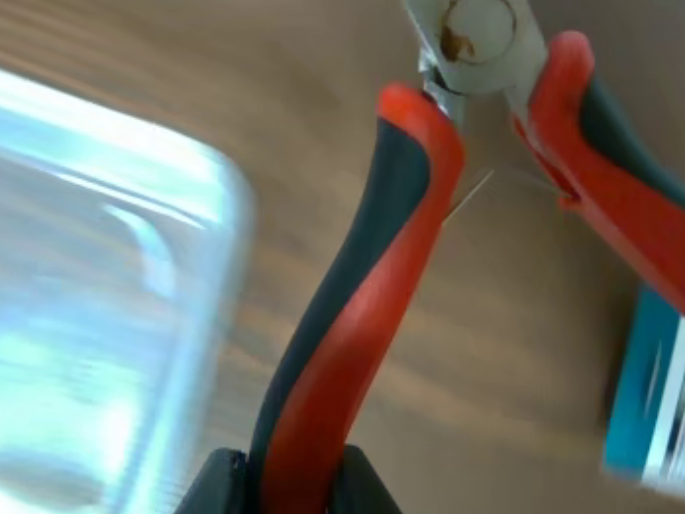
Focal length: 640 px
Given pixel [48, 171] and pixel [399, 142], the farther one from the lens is pixel [48, 171].
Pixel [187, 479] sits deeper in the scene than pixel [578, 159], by 17.7 centimeters.
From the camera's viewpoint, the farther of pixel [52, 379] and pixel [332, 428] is pixel [52, 379].
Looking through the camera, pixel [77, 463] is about 25.0 centimeters away.
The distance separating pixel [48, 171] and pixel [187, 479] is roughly 14.1 centimeters.
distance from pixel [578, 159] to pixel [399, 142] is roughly 2.2 centimeters
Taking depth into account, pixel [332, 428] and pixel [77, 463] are 21.2 centimeters apart.
